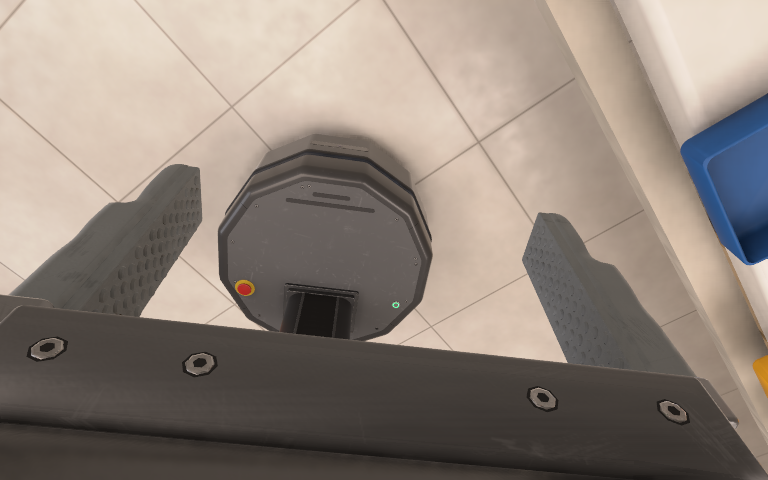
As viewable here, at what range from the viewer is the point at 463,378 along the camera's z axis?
0.243 feet

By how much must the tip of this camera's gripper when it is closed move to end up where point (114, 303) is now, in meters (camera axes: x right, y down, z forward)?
(-0.055, 0.022, -0.057)

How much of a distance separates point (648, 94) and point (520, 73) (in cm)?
82.2

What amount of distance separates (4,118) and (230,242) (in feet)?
2.288

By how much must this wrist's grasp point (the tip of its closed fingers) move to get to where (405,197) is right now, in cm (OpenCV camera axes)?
(5.4, -8.9, 94.5)

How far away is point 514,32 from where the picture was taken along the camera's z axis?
1130mm

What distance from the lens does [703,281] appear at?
0.513 metres

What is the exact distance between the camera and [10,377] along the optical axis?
2.46 inches

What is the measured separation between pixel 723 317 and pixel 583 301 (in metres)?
0.531

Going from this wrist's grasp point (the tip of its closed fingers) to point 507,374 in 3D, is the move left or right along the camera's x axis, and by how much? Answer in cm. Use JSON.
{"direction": "right", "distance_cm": 2.4}

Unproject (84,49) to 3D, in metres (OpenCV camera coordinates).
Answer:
(-0.710, -0.451, 1.149)

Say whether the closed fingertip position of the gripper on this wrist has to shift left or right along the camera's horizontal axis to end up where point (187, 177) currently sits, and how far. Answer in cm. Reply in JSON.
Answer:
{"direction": "left", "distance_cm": 5.5}

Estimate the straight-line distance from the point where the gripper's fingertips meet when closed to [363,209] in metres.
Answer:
0.914

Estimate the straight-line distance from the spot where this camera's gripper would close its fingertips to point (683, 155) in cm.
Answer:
31.5

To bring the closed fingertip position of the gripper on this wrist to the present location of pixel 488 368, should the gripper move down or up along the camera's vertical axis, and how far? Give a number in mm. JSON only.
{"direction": "down", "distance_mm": 28}

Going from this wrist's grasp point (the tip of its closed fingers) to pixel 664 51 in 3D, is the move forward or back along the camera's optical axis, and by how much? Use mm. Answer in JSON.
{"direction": "forward", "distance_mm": 179}

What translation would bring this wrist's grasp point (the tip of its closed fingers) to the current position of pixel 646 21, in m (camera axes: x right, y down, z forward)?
(0.187, -0.143, 0.172)

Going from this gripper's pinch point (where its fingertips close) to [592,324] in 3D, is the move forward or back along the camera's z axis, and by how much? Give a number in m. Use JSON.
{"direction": "back", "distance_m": 0.044}

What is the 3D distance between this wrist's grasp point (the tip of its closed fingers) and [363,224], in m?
0.934

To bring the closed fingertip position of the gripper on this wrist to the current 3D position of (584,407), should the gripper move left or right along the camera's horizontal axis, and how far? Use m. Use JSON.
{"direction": "right", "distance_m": 0.035}
